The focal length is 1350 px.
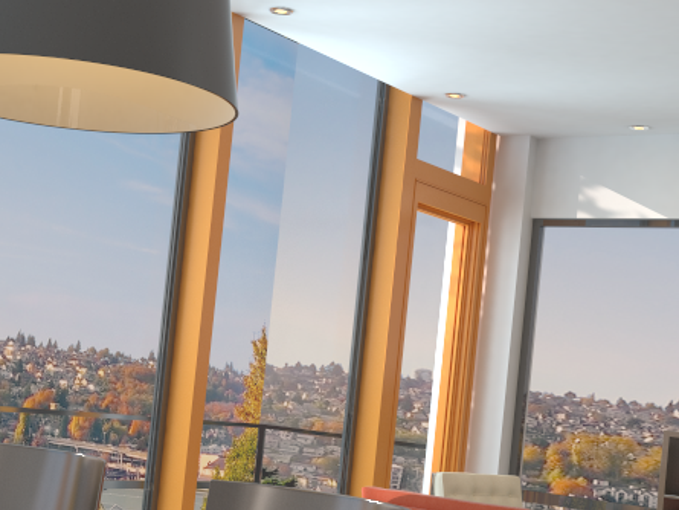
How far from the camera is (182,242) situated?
726 centimetres

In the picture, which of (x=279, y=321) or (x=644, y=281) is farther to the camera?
(x=644, y=281)

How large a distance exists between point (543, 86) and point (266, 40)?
1.74 metres

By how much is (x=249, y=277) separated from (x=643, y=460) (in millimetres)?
3234

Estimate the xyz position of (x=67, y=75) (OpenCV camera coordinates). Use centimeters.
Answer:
(-50, -33, 246)

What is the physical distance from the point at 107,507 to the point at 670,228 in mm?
4577

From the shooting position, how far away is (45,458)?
10.3ft

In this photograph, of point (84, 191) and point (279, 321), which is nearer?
point (84, 191)

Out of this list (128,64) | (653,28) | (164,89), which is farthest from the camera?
(653,28)

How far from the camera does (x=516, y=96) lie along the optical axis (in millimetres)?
8792

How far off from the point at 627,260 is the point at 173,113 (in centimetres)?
757

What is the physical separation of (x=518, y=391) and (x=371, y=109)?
7.87ft

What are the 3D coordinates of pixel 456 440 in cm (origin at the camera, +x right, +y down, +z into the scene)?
(83, 132, 970)

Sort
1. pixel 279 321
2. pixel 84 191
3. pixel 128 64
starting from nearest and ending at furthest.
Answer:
1. pixel 128 64
2. pixel 84 191
3. pixel 279 321

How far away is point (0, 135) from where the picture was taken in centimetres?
616

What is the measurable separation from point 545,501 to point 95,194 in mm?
4460

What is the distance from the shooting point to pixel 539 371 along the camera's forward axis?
388 inches

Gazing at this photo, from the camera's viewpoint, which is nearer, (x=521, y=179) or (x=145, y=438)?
(x=145, y=438)

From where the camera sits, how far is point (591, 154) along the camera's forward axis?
9.82 m

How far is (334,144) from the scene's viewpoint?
28.1 feet

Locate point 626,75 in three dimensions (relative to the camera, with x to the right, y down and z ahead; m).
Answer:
(1.61, -1.01, 8.06)

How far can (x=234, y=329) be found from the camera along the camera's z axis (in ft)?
25.4

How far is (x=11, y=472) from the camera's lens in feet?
10.3
